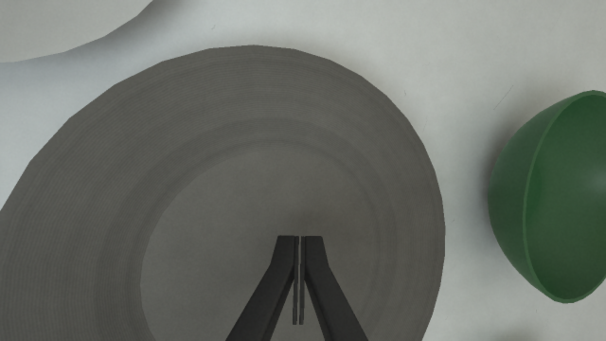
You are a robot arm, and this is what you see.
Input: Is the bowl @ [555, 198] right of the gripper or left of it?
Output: I'd say right.
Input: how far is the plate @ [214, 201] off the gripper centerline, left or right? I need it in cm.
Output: 4.2 cm to the left, approximately.
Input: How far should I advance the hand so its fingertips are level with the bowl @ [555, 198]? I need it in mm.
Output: Approximately 106 mm.
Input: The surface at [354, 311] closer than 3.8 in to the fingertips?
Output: Yes.
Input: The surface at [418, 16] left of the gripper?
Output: No.
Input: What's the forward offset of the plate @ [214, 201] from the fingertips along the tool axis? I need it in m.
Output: 0.012 m in the pointing direction.
